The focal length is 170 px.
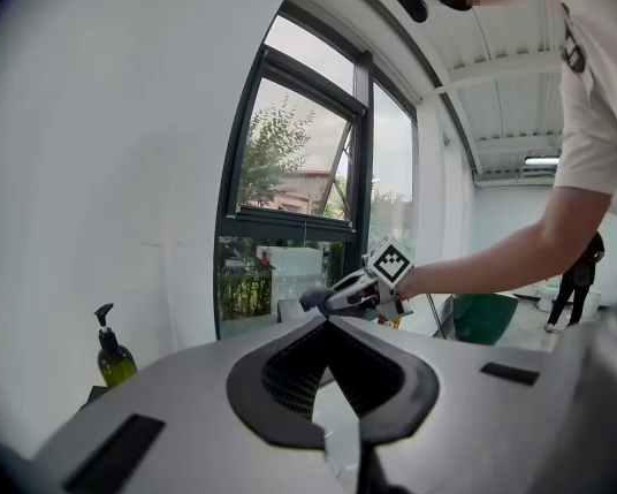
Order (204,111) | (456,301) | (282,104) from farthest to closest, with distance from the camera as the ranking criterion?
(456,301)
(282,104)
(204,111)

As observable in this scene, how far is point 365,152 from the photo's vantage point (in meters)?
0.933

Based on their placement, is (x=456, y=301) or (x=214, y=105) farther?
(x=456, y=301)

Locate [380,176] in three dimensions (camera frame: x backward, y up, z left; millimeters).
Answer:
(-1311, 591, -600)

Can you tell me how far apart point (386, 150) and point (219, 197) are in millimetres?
1418

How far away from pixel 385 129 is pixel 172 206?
5.495 ft

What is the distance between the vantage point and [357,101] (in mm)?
864

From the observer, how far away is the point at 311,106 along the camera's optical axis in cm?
82.0

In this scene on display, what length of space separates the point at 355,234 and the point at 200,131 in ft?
2.862

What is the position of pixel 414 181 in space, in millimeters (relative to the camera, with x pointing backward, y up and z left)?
(-1660, 737, -1193)

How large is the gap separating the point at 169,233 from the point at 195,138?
0.207 metres

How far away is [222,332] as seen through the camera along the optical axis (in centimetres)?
85.3

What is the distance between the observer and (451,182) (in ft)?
6.006

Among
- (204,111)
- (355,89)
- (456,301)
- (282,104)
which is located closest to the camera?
(204,111)

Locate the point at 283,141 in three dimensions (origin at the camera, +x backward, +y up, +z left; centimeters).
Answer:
(-78.3, 52.9, 13.3)

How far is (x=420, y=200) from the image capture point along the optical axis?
1358 millimetres

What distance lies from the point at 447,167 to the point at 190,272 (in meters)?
2.906

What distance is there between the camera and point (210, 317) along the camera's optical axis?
37.1cm

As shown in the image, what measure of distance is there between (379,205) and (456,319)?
5.290ft

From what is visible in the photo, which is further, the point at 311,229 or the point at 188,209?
the point at 311,229

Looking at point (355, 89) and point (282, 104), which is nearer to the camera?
point (282, 104)

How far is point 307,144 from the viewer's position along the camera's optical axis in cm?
85.8

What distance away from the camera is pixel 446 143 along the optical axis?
5.936ft
